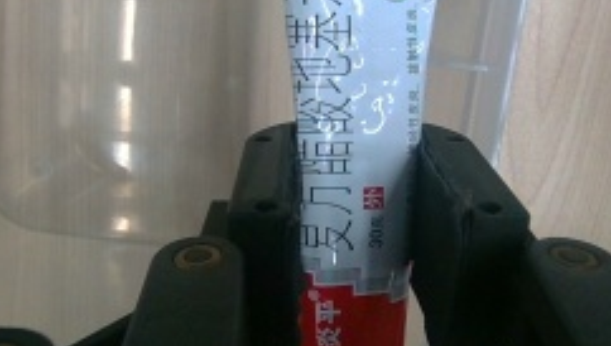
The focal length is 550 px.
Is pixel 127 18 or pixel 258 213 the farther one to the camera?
pixel 127 18

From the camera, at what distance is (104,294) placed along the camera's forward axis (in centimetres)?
24.8

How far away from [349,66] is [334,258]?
32 millimetres

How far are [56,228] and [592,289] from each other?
22.4cm

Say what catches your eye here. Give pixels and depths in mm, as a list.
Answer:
- tube [362,165]: 90 mm

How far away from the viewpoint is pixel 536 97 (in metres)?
0.21

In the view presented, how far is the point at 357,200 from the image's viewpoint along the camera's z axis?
0.300 feet

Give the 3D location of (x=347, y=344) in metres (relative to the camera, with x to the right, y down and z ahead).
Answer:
(0.007, 0.030, 0.098)

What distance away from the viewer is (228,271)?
7.2 centimetres

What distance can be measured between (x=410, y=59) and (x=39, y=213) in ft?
0.67

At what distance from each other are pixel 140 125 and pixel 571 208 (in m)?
0.18

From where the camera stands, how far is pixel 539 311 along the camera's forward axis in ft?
0.22

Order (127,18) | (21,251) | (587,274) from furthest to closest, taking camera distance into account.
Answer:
(21,251), (127,18), (587,274)

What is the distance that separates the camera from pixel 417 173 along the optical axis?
94 millimetres

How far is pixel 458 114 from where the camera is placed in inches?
8.61

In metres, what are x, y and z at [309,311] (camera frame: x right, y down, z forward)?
(0.001, 0.024, 0.096)

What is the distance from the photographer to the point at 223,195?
232mm

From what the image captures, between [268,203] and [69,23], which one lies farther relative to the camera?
[69,23]
